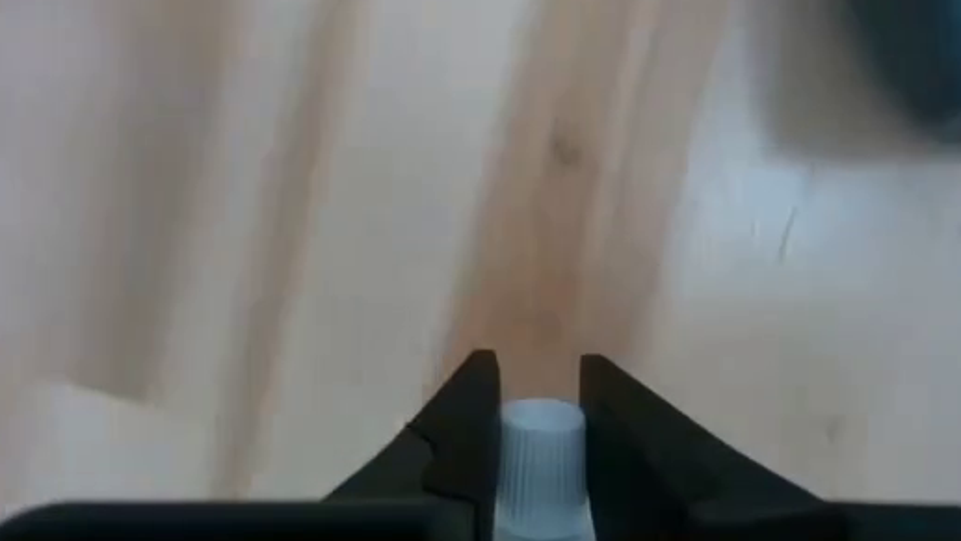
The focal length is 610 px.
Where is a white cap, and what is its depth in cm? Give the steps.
Pixel: (541, 514)
Edges: (542, 400), (542, 540)
Size in the image = 540 − 400 = 140 px
Physical size ≈ 2.1 cm
Distance = focal length × physical size / size in the image = 610 × 2.1 / 140 = 9.2 cm
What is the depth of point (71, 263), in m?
0.14
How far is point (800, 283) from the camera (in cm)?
12.7
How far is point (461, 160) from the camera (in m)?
0.13
